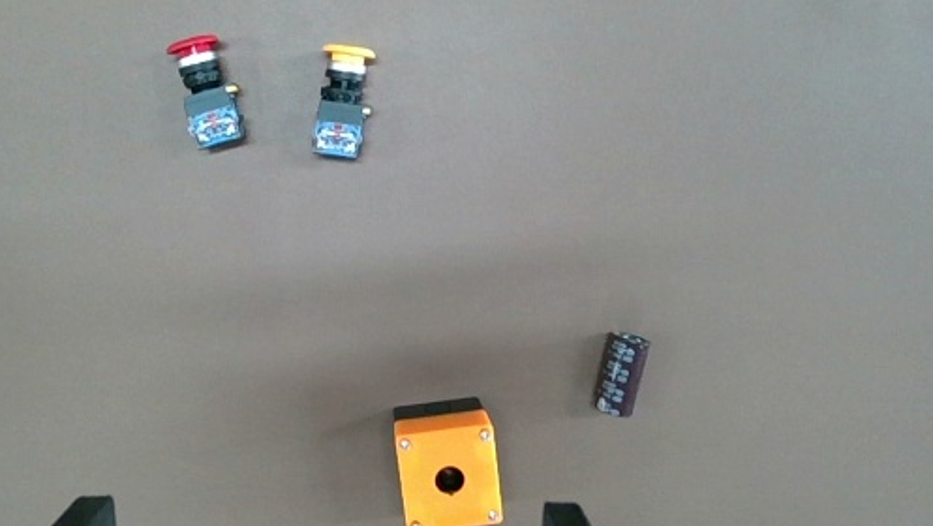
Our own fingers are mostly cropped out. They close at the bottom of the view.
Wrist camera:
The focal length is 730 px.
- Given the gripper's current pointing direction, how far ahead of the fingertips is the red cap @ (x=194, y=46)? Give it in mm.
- 378 mm.
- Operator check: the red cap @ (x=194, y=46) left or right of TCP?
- Left.
